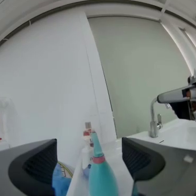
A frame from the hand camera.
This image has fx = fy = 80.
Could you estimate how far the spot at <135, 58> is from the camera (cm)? 82.9 centimeters
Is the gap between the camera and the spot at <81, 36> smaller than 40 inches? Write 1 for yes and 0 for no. 1
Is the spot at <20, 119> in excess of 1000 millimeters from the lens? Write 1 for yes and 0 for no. 0
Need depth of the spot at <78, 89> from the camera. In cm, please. 56.8 centimeters
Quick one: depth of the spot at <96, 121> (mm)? 520 millimeters
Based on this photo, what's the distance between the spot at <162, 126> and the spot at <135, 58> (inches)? 29.1 inches
